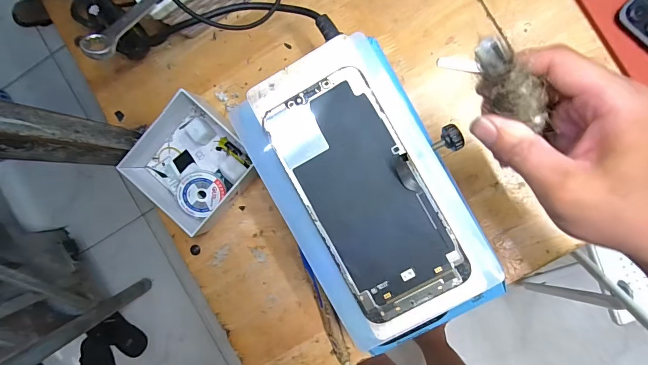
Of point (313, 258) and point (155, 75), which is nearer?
point (313, 258)

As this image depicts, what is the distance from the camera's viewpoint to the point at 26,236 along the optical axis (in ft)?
3.454

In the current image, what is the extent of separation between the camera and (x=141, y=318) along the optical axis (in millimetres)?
1157

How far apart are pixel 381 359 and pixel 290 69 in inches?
37.48

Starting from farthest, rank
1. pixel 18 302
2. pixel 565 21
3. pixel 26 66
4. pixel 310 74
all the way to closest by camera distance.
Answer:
pixel 26 66
pixel 18 302
pixel 565 21
pixel 310 74

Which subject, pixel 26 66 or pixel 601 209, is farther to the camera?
pixel 26 66

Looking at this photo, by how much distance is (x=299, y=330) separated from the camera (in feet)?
1.267

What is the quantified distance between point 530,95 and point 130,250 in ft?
4.232

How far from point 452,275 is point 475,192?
0.521ft

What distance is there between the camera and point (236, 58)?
0.387 metres

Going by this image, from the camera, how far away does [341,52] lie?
23.9 centimetres

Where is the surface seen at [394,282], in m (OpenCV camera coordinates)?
(0.046, 0.065, 0.239)

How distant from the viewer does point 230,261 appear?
1.292ft

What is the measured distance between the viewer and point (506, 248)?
1.182 ft

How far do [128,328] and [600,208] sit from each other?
128.8cm

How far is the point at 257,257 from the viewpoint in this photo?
1.271 ft

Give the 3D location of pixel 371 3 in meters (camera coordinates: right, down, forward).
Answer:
(0.049, -0.181, 0.370)

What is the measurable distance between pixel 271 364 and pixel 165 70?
1.092ft

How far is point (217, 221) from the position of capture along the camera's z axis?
39.4cm

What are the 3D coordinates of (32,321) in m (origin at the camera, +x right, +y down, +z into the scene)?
(-0.801, 0.381, 1.006)

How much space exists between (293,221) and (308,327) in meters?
0.187

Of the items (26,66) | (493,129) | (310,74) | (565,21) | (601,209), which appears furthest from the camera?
(26,66)

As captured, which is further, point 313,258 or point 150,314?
point 150,314
